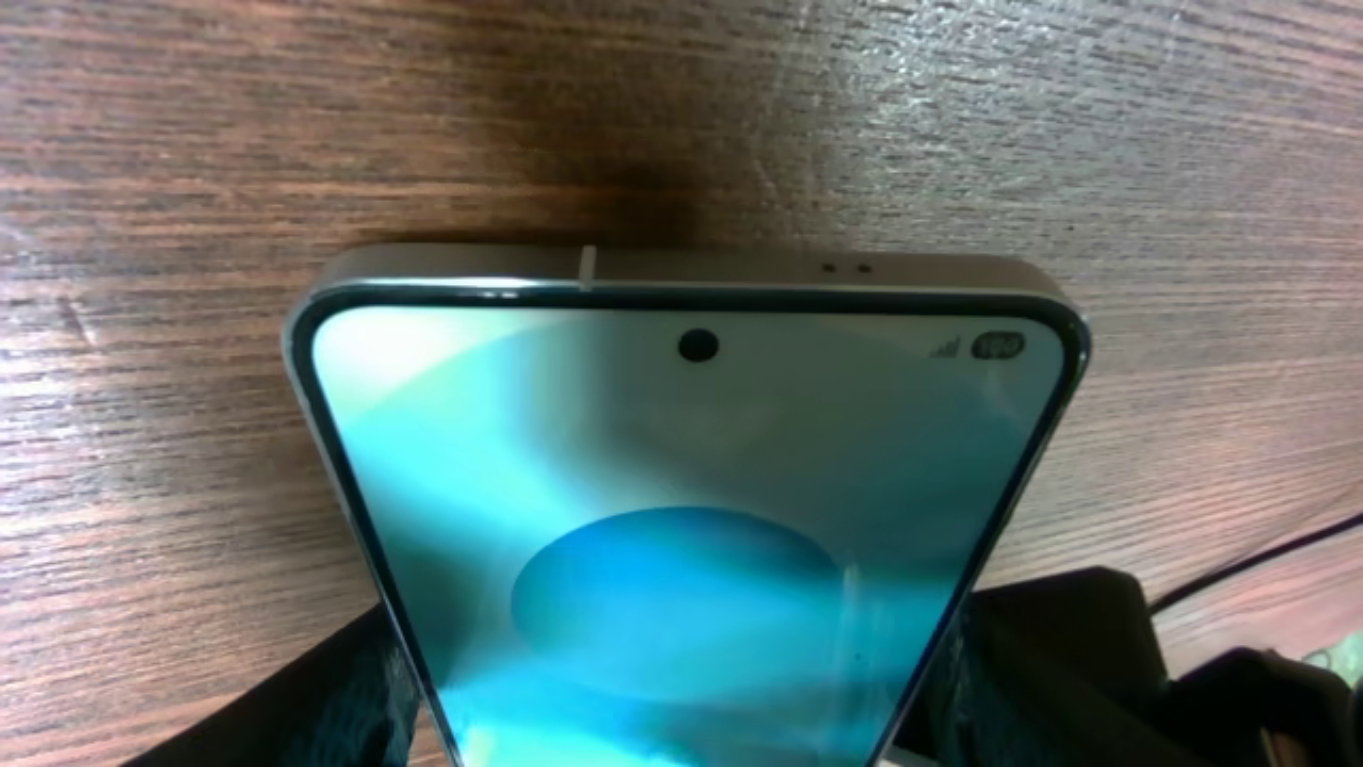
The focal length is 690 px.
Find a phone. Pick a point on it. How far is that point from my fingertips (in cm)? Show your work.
Where the fingertips would meet: pixel (675, 629), depth ≈ 9.5 cm
Phone: pixel (684, 454), depth ≈ 6.4 cm
Forward = object depth - fingertip depth = 6.4 - 9.5 = -3.1 cm
Right of the fingertips ≈ 0.1 cm
Down from the fingertips ≈ -2.7 cm
Straight-line distance = √(forward² + right² + down²) = √((-3.1)² + 0.1² + (-2.7)²) = 4.1 cm
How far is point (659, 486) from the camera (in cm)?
6.7
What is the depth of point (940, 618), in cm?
8.2
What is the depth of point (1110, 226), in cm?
10.3
